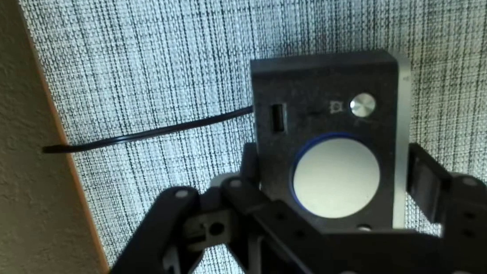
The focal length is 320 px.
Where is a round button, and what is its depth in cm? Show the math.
Location: (337, 169)
Endpoints: (293, 178), (379, 178)
Size in the image = 379 − 293 = 86 px
True size ≈ 3.7 cm
Distance from the camera = focal length × true size ÷ size in the image = 320 × 3.7 ÷ 86 = 13.8 cm
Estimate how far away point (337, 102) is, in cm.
13.2
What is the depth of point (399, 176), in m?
0.141
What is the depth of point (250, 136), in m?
0.205
